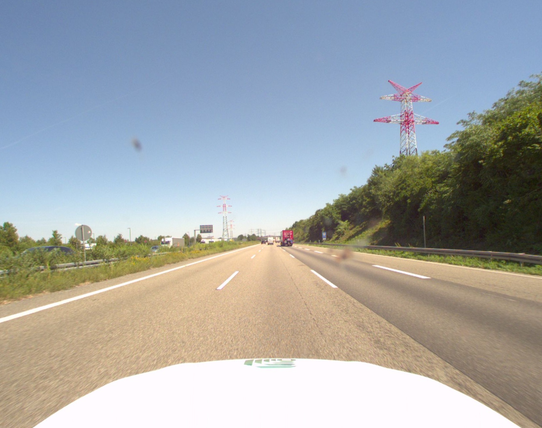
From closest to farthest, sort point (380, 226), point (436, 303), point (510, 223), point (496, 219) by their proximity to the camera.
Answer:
1. point (436, 303)
2. point (510, 223)
3. point (496, 219)
4. point (380, 226)

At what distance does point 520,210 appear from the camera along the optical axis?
19407 millimetres

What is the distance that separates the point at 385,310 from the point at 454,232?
22922 mm

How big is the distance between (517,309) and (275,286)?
20.5 feet

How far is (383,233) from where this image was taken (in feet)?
148

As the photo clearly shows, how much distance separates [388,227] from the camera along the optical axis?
139 ft

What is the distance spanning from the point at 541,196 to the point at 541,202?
2176 mm

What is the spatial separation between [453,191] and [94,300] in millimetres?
25500

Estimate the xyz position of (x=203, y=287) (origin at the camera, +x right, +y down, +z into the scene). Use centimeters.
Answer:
(-224, 242, 1031)

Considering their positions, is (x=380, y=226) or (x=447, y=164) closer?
(x=447, y=164)

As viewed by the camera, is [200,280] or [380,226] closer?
[200,280]

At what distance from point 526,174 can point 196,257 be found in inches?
978

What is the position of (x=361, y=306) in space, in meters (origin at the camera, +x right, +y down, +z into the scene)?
(2.02, 2.07, 7.03)

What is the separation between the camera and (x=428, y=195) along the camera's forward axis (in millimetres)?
31409

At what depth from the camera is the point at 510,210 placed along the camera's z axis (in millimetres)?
17574

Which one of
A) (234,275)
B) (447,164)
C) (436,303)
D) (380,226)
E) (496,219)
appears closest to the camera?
(436,303)

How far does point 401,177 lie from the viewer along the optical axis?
42996 mm

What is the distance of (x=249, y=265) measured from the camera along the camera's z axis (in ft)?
63.0

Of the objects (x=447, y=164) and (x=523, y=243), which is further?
(x=447, y=164)

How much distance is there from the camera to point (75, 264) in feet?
43.7

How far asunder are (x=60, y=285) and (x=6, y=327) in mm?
5173

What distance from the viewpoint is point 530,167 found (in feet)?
68.1

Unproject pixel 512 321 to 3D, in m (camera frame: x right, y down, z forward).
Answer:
(4.23, 1.87, 5.55)
